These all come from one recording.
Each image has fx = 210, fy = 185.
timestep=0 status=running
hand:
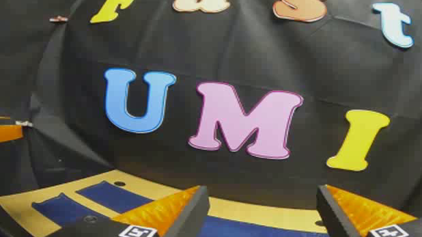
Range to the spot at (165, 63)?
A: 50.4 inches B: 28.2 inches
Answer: B
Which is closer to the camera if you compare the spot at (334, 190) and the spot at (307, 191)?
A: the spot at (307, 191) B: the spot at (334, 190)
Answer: B
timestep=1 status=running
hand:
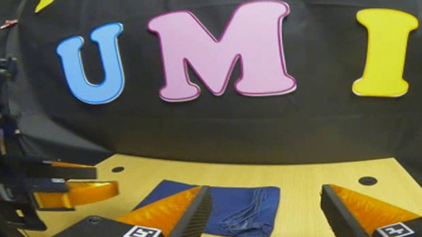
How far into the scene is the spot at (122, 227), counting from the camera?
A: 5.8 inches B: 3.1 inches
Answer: B
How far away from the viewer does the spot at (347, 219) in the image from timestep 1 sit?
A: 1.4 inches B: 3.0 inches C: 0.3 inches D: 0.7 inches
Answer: B
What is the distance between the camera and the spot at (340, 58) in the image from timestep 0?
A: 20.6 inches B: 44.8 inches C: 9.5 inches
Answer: A
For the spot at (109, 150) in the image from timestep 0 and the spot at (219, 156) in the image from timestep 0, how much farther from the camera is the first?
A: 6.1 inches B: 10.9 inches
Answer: A
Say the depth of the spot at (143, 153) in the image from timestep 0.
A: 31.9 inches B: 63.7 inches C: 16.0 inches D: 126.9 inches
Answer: A
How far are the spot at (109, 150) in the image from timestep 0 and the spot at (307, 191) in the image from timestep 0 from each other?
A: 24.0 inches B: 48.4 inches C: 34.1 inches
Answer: C
